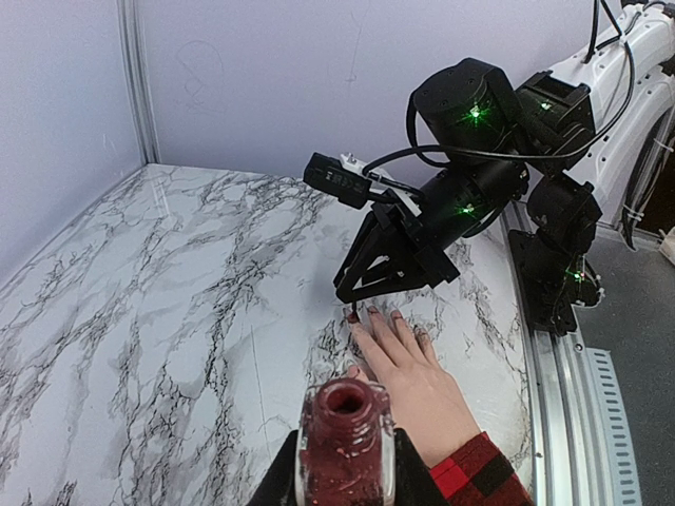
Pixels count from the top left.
**Depth reading at the point at <461, 70>? In cm, please. Leave out the unit.**
23.0

**Depth reading at the point at <128, 237>? In cm, please. Leave out the unit.**
47.0

**Depth reading at the point at <33, 266>? In cm, please. Leave out the unit.**
40.9

**Depth reading at the point at <366, 458>? In cm, please. Leave out the unit.**
6.5

